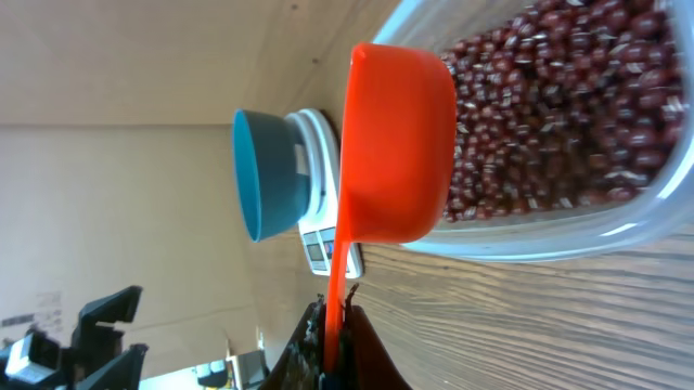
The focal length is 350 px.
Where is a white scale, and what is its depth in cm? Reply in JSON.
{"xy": [319, 152], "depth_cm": 40.4}
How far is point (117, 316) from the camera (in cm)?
50.1
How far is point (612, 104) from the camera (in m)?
0.118
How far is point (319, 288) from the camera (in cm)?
55.0
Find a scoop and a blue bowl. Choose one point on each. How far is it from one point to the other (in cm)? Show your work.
Scoop: pixel (398, 125), depth ≈ 8.9 cm
Blue bowl: pixel (273, 185), depth ≈ 37.6 cm
Gap across the image ≈ 8.9 cm
Depth gap = 37.6 − 8.9 = 28.7 cm
Total distance = √(gap across the image² + depth gap²) = √(8.9² + 28.7²) = 30.0 cm
